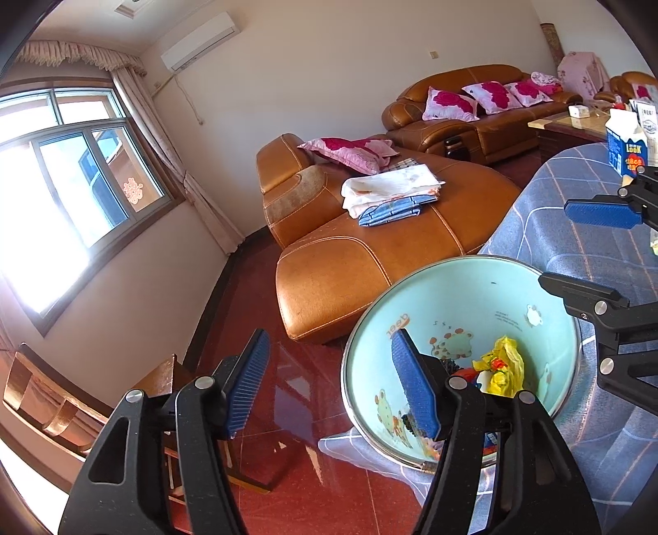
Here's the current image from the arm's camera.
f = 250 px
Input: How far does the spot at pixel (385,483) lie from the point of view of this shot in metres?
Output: 0.522
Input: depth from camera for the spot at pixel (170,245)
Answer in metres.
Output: 1.627
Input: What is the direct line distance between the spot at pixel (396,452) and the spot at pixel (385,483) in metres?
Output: 0.633
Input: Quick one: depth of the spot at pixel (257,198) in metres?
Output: 2.411
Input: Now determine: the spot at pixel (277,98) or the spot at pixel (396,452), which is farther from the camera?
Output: spot at pixel (277,98)
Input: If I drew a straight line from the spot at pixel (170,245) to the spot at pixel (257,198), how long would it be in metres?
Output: 1.056
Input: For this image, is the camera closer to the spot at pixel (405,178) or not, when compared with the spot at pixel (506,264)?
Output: No.
